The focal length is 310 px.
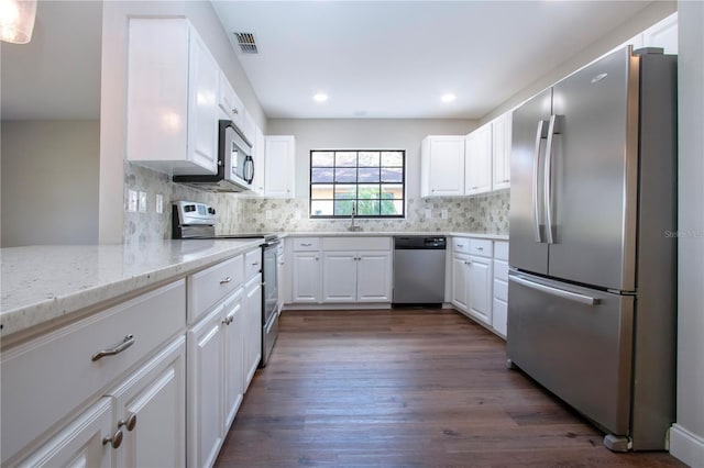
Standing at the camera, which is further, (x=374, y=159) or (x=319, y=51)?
(x=374, y=159)

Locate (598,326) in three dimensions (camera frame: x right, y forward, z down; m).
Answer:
(1.21, 1.50, 0.45)

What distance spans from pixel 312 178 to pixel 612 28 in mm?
3382

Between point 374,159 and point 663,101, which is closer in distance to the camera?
point 663,101

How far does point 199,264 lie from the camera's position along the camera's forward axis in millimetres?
977

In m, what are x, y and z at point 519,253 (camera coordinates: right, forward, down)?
(1.13, 2.07, 0.13)

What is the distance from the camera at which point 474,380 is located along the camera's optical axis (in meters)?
2.04

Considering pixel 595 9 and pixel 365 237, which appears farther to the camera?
pixel 365 237

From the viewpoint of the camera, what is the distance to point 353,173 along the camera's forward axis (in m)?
4.47

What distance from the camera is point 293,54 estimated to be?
2.79 m

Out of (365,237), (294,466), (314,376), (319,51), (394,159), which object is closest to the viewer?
(294,466)

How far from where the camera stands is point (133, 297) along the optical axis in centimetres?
67

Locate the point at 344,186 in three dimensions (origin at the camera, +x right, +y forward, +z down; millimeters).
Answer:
(-104, 4465, -693)

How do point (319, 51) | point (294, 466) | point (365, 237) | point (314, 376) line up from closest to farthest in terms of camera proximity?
point (294, 466)
point (314, 376)
point (319, 51)
point (365, 237)

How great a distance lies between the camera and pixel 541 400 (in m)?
1.82

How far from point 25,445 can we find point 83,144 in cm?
233

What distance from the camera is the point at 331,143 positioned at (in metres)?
4.40

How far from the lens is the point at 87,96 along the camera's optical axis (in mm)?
1944

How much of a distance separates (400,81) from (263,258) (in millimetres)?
2428

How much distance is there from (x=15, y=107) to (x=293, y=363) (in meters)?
2.69

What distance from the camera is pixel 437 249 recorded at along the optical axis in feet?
12.6

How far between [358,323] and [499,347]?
1349 millimetres

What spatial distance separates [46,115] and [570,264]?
11.4ft
